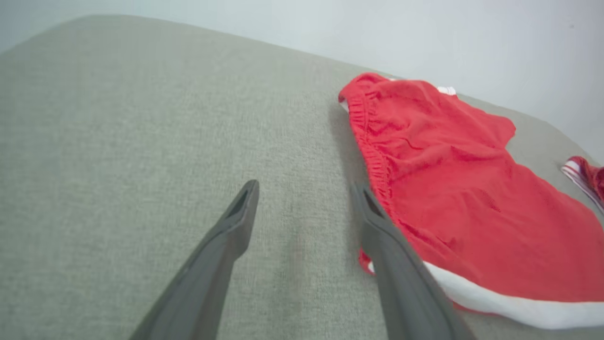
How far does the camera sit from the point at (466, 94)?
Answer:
Estimated at 65.4 cm.
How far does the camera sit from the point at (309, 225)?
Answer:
Estimated at 16.2 cm.
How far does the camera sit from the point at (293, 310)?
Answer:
Estimated at 13.3 cm.
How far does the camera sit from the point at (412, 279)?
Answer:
Estimated at 6.2 cm.
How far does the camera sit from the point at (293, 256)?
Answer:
Estimated at 14.9 cm.
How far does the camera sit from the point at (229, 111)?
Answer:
Estimated at 21.2 cm.
